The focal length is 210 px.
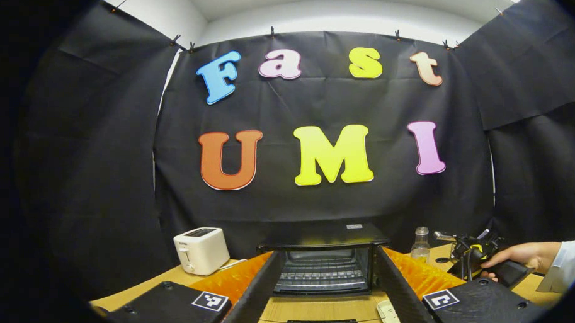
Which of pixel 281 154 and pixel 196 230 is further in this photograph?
pixel 281 154

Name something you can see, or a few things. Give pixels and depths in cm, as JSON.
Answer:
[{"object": "white toaster", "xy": [200, 249], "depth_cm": 54.6}, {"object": "black electric oven", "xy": [322, 262], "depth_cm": 56.4}]

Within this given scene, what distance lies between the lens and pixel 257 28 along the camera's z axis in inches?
44.83

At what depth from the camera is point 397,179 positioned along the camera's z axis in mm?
765

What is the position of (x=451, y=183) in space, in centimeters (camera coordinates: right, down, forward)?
(76.4, 11.8, 70.9)

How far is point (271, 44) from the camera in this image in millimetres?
981

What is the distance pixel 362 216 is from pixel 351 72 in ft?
2.66

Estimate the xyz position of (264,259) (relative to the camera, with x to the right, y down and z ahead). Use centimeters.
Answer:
(-2.1, 8.2, 13.4)

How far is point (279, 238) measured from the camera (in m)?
0.51

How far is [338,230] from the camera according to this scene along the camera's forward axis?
0.54 m

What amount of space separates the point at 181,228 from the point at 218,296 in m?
0.96

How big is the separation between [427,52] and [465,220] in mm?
1174

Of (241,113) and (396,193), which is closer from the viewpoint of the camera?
(396,193)

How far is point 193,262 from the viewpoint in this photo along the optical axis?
52.4cm

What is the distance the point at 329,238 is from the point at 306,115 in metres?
0.63

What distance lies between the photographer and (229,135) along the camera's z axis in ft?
2.98

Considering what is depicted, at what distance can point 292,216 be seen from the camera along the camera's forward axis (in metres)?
0.81

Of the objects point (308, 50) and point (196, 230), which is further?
point (308, 50)
